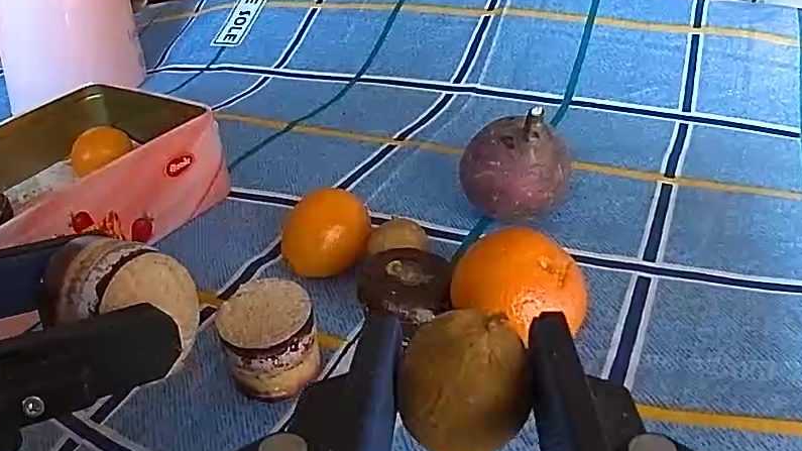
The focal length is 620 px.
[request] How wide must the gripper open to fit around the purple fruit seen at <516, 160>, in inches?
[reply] I'd put it at 2.0 in.
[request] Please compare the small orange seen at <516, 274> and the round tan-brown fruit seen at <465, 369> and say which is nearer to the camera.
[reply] The round tan-brown fruit is closer.
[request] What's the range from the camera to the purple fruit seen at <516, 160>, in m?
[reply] The purple fruit seen at <516, 160> sits about 0.265 m away.
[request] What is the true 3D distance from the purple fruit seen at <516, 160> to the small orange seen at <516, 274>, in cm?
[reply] About 7.8 cm apart.
